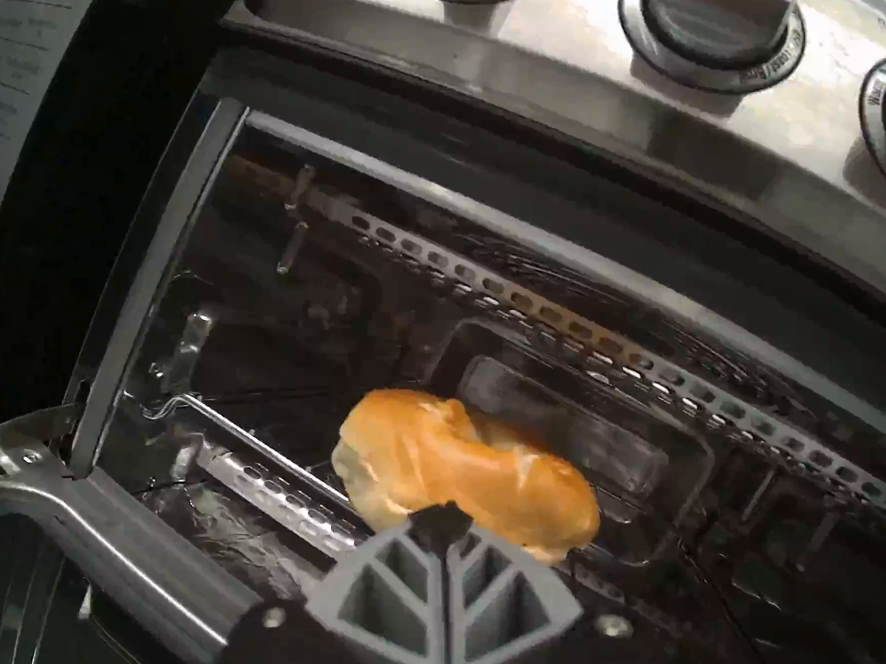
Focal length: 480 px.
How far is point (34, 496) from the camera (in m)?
0.15
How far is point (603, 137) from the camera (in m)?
0.12
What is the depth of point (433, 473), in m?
0.13
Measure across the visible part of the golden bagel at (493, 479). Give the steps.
True size ~ 8.8 cm
Edges: (335, 447), (597, 501)
Apparent size = sqrt((597 - 335)**2 + (501 - 447)**2) = 268 px
